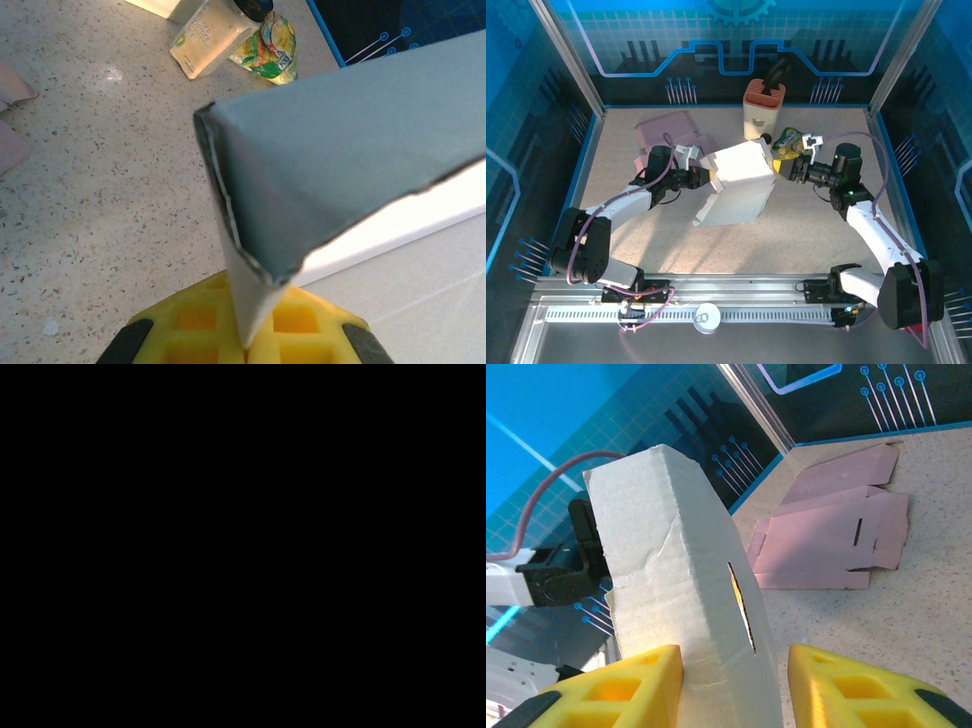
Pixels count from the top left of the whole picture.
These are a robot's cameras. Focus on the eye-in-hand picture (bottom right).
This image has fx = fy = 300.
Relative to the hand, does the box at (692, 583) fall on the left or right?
Left.

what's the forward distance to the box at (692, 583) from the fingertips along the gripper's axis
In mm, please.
14 mm.

